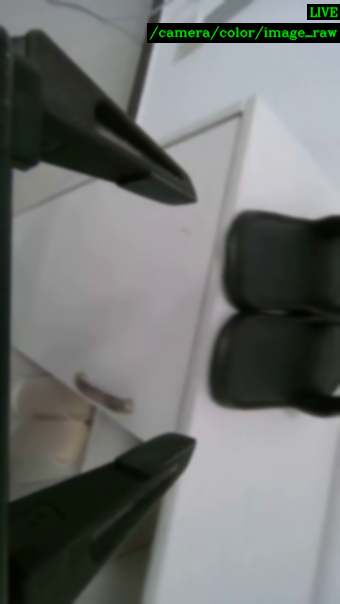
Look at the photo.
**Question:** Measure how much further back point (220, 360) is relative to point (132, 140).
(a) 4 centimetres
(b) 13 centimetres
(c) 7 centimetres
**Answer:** b

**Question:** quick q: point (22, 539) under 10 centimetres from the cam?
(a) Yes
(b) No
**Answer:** a

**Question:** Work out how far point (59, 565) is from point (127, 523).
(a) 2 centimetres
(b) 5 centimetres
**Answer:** a

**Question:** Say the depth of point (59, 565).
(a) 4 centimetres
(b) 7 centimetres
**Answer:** b

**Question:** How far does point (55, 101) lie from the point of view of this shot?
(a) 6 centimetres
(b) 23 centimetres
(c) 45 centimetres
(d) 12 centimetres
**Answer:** a

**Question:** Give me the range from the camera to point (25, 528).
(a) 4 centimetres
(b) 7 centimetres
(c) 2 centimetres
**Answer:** b

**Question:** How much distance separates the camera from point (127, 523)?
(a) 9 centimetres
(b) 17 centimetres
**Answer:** a

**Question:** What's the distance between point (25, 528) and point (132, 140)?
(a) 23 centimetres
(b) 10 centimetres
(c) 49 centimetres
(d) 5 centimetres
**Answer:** b

